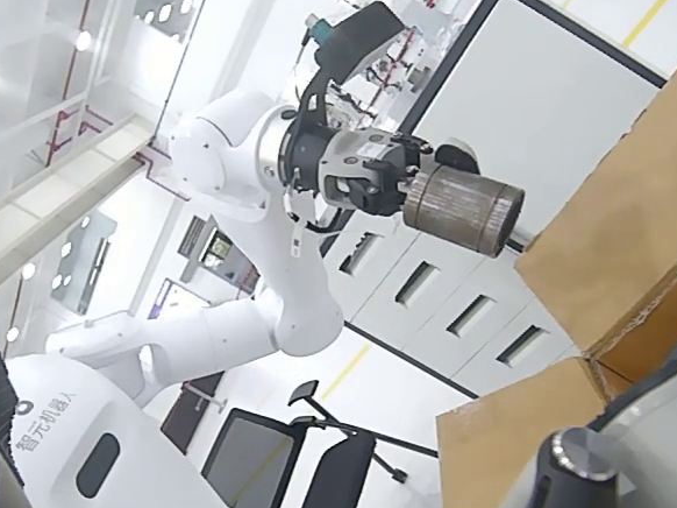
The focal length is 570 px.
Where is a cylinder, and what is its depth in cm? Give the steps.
Pixel: (470, 211)
Opposite edges: (409, 189), (513, 225)
Size in the image = √((513 − 409)² + (225 − 189)²) = 110 px
True size ≈ 7.5 cm
Distance from the camera = focal length × true size / size in the image = 570 × 7.5 / 110 = 38.9 cm
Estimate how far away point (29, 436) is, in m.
0.443
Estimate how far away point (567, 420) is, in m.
0.371
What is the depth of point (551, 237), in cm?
49.3
